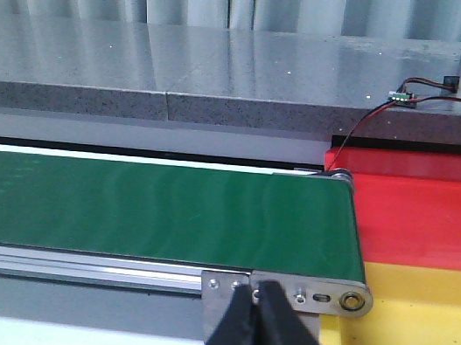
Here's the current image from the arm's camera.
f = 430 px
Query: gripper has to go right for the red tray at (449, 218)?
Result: Yes.
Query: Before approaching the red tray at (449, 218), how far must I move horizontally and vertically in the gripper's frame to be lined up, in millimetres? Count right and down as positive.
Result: (214, 120)
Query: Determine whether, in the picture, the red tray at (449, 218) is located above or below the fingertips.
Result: Above.
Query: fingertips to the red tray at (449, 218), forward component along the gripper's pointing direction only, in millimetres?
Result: 352
